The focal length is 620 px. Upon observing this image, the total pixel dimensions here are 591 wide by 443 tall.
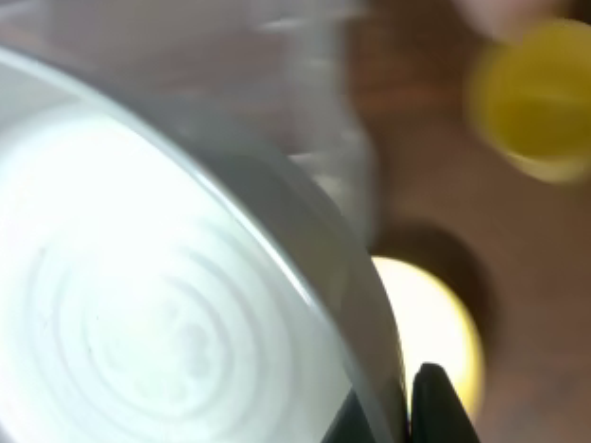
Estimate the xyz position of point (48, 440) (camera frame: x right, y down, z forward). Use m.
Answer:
(-0.051, 0.046, 0.142)

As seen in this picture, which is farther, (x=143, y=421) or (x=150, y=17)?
(x=150, y=17)

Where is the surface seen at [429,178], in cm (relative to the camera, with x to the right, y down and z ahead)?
(8.6, -2.7, 38.6)

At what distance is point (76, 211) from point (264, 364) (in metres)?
0.046

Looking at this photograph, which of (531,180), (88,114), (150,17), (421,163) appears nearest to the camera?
(88,114)

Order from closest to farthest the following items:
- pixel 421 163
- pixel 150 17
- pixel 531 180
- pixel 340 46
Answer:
pixel 531 180 < pixel 421 163 < pixel 340 46 < pixel 150 17

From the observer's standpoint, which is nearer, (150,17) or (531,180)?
(531,180)

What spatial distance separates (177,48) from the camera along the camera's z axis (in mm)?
481

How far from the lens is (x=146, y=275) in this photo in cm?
12.3

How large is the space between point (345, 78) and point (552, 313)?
207 mm

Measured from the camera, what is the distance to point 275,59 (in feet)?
1.460

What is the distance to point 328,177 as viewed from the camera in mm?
413

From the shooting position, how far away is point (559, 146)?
0.301 metres

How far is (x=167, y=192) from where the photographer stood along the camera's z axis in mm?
116

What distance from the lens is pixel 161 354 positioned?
127mm

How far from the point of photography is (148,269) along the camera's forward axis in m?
0.122

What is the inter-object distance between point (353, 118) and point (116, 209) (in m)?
0.310

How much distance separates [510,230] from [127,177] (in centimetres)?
29.1

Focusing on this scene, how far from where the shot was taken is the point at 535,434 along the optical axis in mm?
337

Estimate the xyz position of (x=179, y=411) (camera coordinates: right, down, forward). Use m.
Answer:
(-0.023, 0.038, 0.130)

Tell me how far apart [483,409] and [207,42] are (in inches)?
12.72

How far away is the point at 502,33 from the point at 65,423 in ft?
1.070

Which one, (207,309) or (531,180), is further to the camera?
(531,180)
